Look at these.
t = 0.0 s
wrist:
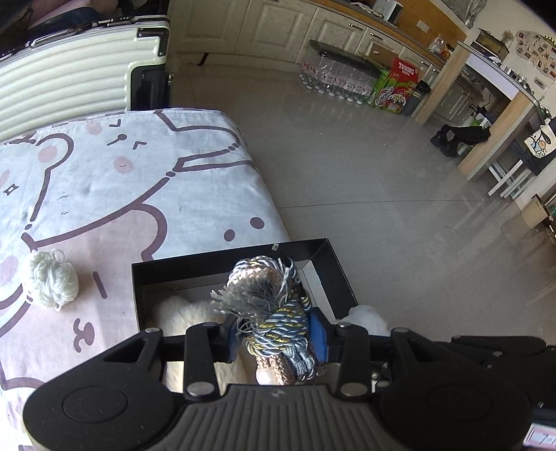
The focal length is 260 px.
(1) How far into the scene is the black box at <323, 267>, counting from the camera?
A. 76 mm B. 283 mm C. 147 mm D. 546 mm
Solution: B
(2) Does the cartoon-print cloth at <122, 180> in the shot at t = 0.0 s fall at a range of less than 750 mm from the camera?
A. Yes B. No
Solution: A
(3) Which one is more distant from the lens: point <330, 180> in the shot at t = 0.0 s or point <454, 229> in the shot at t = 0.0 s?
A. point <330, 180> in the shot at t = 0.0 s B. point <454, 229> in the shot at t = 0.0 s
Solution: B
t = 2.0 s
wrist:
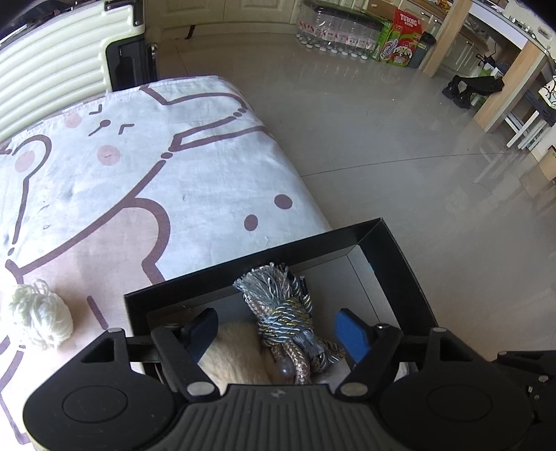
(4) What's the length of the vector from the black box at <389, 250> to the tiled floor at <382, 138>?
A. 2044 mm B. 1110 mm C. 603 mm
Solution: C
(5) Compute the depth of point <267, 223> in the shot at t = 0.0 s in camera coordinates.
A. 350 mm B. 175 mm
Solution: A
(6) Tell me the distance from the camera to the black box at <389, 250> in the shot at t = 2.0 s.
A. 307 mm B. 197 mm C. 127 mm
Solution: B
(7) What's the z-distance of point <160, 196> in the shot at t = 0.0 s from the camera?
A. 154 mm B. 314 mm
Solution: B
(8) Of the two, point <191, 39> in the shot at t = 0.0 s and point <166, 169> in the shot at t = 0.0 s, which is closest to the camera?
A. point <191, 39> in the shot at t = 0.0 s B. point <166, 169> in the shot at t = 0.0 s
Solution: B
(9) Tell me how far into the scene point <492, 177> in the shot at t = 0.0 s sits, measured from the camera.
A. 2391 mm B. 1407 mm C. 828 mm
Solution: B
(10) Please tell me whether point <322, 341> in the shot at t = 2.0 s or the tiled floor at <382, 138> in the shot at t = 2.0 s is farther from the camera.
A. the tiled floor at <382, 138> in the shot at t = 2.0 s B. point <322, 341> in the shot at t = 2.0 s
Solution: A
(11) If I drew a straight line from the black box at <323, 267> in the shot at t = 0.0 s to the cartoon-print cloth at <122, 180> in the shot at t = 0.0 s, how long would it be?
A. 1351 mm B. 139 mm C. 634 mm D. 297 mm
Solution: D
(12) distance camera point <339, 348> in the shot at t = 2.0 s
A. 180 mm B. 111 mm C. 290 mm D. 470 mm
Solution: A
